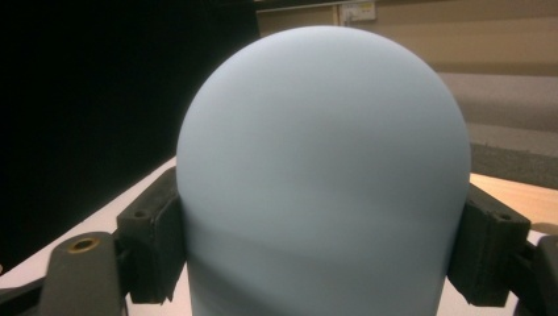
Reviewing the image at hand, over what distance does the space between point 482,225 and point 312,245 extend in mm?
42

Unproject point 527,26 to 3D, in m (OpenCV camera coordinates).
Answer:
(1.006, -0.532, 1.147)

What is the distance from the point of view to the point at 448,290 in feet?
0.829

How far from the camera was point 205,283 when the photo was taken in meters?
0.081

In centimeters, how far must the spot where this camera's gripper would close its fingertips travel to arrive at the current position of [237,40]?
137.8

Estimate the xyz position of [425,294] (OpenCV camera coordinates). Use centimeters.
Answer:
(4.0, 3.7, 7.7)

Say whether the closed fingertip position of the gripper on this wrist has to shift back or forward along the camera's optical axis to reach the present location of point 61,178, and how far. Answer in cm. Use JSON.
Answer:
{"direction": "forward", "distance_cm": 87.1}

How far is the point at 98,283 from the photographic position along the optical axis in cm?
5.3

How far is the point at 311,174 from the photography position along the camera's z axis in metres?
0.066

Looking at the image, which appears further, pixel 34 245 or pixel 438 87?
pixel 34 245

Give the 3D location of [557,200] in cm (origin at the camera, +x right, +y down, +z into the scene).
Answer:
(32.3, 4.9, 32.9)

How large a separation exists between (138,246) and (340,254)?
0.158ft

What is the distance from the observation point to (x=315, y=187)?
6.6 centimetres

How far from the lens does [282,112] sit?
0.218ft

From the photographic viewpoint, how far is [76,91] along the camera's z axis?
999mm

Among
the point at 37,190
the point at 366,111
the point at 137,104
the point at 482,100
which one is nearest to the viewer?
the point at 366,111

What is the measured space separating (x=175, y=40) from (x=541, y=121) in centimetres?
168.3

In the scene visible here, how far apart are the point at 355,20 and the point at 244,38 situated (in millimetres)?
615

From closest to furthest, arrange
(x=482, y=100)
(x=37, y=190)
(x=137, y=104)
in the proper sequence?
(x=37, y=190), (x=137, y=104), (x=482, y=100)

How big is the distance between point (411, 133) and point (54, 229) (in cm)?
123.0

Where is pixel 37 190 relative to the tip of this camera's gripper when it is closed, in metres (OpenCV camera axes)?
(-0.791, 0.094, 0.809)

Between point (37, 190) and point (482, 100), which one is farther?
point (482, 100)

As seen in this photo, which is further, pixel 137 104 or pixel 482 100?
pixel 482 100

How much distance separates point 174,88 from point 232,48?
13.18 inches

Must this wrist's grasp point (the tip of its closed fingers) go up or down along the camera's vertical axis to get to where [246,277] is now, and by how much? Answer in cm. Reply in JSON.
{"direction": "down", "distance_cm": 2.2}

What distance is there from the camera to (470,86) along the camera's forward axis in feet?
4.561

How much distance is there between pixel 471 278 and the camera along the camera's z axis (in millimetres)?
73
